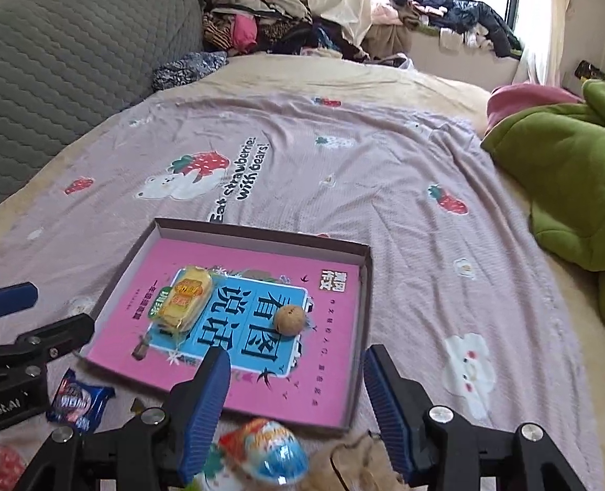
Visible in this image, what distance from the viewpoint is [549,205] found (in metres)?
0.474

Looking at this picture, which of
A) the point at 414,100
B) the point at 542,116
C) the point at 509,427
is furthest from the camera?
the point at 414,100

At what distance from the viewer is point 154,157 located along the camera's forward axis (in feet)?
1.950

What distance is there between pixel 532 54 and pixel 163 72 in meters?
2.694

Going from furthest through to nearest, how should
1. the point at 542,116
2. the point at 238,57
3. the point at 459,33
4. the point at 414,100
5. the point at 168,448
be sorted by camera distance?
the point at 459,33 > the point at 238,57 > the point at 414,100 > the point at 542,116 > the point at 168,448

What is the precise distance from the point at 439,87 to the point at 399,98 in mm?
334

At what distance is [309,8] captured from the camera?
1.706 metres

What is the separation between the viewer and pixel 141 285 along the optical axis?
371 mm

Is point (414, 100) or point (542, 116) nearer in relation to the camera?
point (542, 116)

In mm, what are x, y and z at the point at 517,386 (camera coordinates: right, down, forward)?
(235, 147, 267)

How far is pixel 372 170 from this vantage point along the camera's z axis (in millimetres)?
553

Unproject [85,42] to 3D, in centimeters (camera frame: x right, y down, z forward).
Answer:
(-69.5, -68.1, 71.1)

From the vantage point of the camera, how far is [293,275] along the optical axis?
1.270 feet

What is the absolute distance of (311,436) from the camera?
0.250m

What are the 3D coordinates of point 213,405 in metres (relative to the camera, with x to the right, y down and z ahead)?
(-0.029, 0.052, 0.093)

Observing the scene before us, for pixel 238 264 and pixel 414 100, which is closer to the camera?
pixel 238 264

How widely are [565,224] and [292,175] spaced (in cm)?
50.0

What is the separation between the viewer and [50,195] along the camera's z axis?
1.686 ft

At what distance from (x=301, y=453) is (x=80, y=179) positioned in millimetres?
653

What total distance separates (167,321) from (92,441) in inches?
10.32

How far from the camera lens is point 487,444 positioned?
0.210 feet

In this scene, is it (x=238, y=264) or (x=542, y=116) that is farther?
(x=542, y=116)

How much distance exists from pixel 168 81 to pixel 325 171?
36.24 inches
